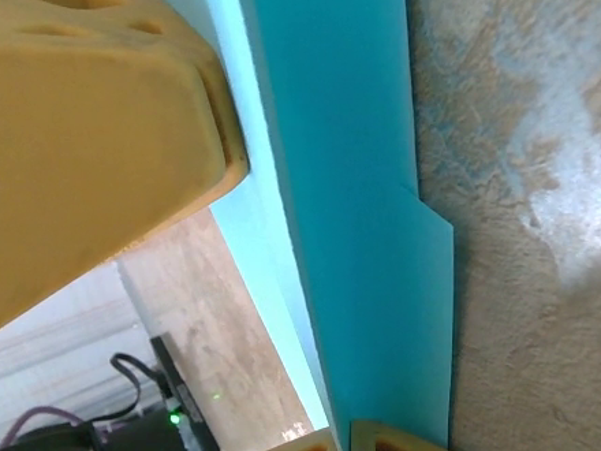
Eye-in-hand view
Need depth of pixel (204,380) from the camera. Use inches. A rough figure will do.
Pixel (204,380) sits about 13 inches away.
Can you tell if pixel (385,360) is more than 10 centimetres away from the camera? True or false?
False
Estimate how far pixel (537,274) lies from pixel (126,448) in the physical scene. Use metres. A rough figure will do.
Around 0.42 metres, point to point.
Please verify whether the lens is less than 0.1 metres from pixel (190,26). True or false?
True
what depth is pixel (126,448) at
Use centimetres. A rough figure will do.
Roughly 40 centimetres from the viewpoint.
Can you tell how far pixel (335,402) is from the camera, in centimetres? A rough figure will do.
Depth: 7 centimetres.
